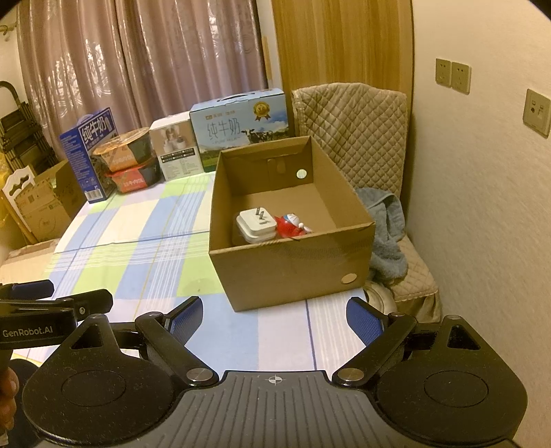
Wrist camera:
- Give me the depth of the spot at pixel 319,253. I need it in cm. Answer in a sentence.
- The spot at pixel 319,253 appears at a camera distance of 32.8 centimetres.
- Kindly provide the distance between the spot at pixel 394,423 and the open brown cardboard box at 293,272. I need it in cm. Answer in a sentence.
- The vector from the spot at pixel 394,423 to the open brown cardboard box at 293,272 has a length of 30.6 centimetres.
- How far off is the spot at pixel 176,248 from whoever took this picture? I need it in cm. Answer in a sentence.
- The spot at pixel 176,248 sits 53.1 centimetres from the camera.
- Range to the open brown cardboard box at 293,272? I need it in cm. Answer in a sentence.
- The camera's distance to the open brown cardboard box at 293,272 comes out to 34.4 centimetres.
- Let me know the depth of the spot at pixel 241,166. I need it in cm. Answer in a sentence.
- The camera sees the spot at pixel 241,166 at a depth of 58.2 centimetres.
- Given 60 centimetres, is the spot at pixel 372,147 nearer the camera than that?
- Nope
- I need the depth offset of the spot at pixel 420,242 relative to the spot at pixel 160,334, please. I need it in cm. Answer in a sentence.
- The spot at pixel 420,242 sits deeper in the scene than the spot at pixel 160,334, by 89.2 centimetres.
- Camera distance of the spot at pixel 394,423? I need it in cm. Answer in a sentence.
- The camera's distance to the spot at pixel 394,423 comes out to 3.9 centimetres.
